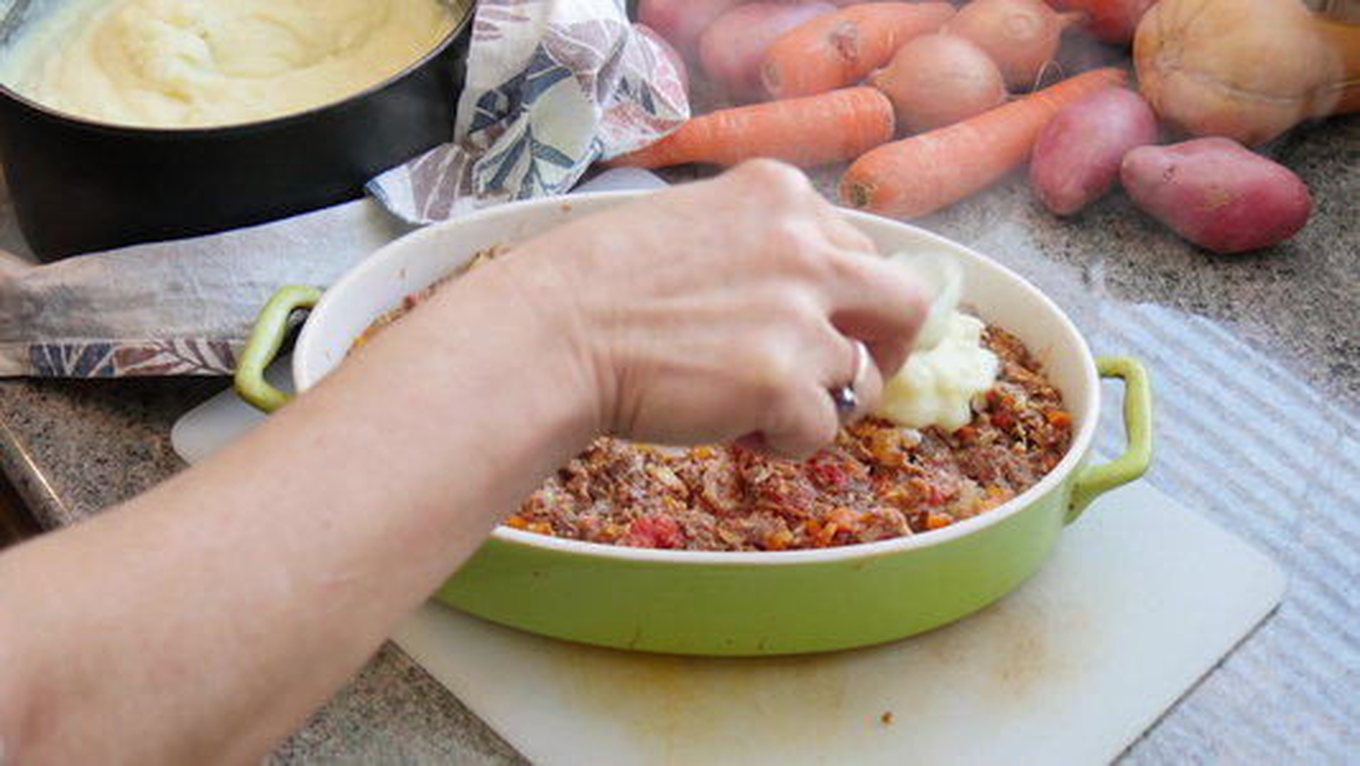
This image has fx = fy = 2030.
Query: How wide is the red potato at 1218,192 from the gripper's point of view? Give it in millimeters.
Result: approx. 54 mm
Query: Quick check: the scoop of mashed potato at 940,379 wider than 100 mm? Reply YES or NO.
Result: NO
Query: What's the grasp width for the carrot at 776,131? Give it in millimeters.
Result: approx. 29 mm
